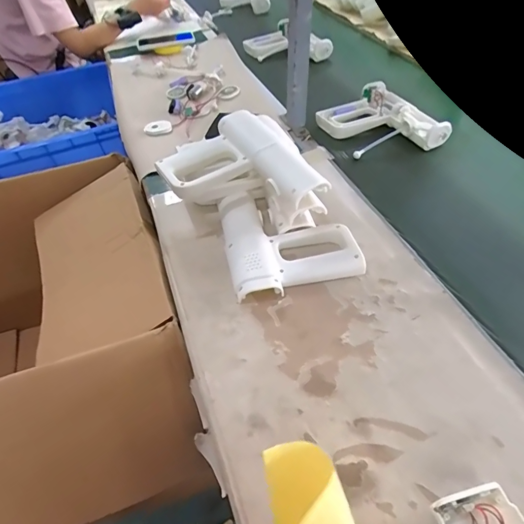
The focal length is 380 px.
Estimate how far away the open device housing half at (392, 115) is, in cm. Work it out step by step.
Edges: (316, 112), (452, 131)
True size ≈ 27.5 cm
Size in the image = √((452 - 316)² + (131 - 112)²) = 137 px
Distance = focal length · true size / size in the image = 380 · 27.5 / 137 = 76.3 cm
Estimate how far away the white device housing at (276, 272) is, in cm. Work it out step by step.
Edges: (224, 250), (361, 250)
True size ≈ 20.7 cm
Size in the image = 361 - 224 = 137 px
Distance = focal length · true size / size in the image = 380 · 20.7 / 137 = 57.4 cm
